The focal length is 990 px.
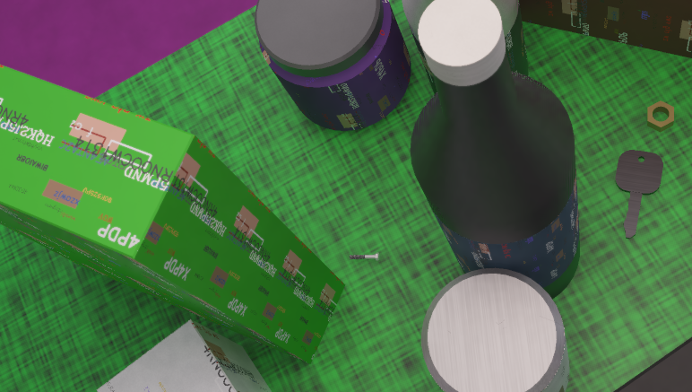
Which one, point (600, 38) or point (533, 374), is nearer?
point (533, 374)

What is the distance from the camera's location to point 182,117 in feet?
2.366

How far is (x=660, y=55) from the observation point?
2.137 feet

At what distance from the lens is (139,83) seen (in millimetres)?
739

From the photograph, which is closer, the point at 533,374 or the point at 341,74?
the point at 533,374

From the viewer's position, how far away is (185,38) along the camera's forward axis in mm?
1851

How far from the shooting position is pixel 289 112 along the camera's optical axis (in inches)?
27.63

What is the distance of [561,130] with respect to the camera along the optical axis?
0.442 meters

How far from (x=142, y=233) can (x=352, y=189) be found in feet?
0.945

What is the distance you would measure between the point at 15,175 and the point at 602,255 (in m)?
0.362

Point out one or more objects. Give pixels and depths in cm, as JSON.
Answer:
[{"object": "jar", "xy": [334, 52], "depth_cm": 59.7}, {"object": "nut", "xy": [660, 108], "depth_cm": 63.5}, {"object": "key", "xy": [637, 182], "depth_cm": 62.5}, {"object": "bottle", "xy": [494, 150], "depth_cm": 41.5}]

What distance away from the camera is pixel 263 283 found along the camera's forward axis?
0.524 m

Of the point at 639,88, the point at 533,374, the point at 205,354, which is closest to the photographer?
the point at 533,374

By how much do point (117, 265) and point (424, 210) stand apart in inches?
9.28

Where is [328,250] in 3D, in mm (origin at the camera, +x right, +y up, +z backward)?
(-12, -36, -662)

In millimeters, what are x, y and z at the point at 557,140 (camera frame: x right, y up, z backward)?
(94, 25, -438)

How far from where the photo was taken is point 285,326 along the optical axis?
57.6 centimetres

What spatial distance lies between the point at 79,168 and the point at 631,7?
364 mm
